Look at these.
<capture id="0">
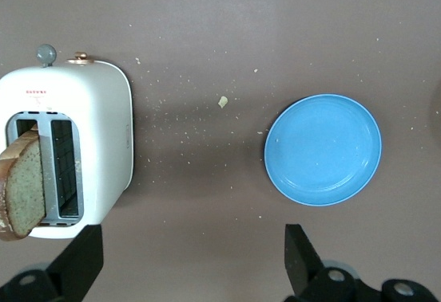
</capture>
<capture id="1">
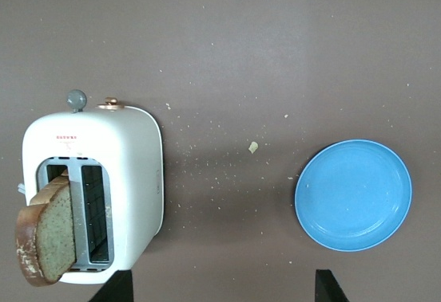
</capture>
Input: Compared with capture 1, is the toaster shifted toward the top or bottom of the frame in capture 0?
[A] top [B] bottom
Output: A
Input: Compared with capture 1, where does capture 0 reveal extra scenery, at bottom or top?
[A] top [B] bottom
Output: B
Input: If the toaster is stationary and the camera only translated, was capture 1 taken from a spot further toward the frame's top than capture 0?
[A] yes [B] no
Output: A
